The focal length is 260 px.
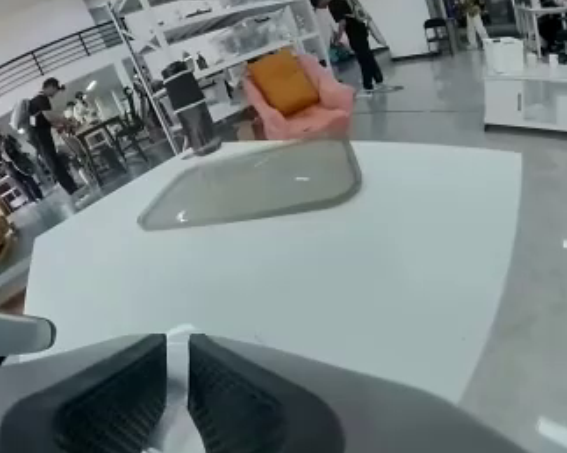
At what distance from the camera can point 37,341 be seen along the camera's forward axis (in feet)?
0.381

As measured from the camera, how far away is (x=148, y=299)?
0.264m

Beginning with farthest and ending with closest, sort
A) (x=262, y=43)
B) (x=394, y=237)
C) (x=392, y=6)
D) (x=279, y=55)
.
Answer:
(x=392, y=6), (x=262, y=43), (x=279, y=55), (x=394, y=237)

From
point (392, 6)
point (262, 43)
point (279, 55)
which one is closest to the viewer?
point (279, 55)

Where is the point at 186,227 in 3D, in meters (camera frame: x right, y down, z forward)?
(-0.142, 0.003, 0.380)

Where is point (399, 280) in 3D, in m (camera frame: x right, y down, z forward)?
(0.097, 0.044, 0.231)

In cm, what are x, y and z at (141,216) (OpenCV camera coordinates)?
(-24.8, -1.5, 42.3)

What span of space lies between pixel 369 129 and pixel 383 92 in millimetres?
1431

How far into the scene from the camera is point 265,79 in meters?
1.876

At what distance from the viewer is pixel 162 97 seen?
2015 millimetres

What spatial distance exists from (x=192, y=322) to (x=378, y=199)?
24.7cm

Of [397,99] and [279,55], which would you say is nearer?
[279,55]

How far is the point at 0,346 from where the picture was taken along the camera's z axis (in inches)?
3.71

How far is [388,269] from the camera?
0.242 metres

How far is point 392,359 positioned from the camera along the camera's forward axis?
178 mm

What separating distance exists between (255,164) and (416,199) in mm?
298

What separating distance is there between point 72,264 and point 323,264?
0.409 metres

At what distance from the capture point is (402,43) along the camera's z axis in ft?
15.478

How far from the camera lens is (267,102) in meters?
1.921

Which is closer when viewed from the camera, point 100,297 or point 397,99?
point 100,297

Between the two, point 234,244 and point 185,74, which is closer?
point 234,244

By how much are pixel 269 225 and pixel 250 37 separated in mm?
2462

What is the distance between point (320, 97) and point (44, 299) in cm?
207.9
